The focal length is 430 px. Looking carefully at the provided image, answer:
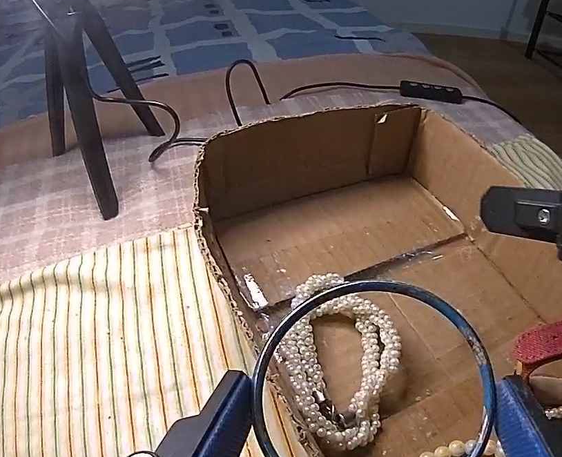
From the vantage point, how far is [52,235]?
288 mm

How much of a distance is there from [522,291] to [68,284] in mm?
286

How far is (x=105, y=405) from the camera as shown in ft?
0.636

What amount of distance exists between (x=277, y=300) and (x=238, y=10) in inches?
27.81

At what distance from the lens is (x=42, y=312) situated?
0.766 ft

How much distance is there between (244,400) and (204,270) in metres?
0.159

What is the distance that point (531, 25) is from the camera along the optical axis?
5.555 feet

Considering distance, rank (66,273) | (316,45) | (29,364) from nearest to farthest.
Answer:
(29,364)
(66,273)
(316,45)

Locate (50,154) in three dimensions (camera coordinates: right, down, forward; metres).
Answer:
(-0.229, -0.075, 0.369)

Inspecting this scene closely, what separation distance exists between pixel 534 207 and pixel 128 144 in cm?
34.3

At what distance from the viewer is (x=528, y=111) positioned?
1.174m

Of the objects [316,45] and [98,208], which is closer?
[98,208]

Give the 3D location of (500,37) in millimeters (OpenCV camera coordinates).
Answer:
(1017, -977, 1744)

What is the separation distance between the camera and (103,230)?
11.44 inches

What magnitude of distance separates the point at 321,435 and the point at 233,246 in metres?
0.131

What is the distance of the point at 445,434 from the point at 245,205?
18.4cm

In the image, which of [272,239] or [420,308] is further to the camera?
[272,239]

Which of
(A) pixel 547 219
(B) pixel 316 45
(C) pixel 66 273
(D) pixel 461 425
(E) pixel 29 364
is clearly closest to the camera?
(A) pixel 547 219

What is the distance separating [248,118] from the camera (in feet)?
1.284

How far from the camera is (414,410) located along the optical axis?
0.590 feet

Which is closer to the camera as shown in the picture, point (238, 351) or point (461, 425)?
point (461, 425)

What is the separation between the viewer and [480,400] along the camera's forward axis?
0.592 feet

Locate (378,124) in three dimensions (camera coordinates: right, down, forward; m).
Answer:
(0.064, -0.072, 0.281)
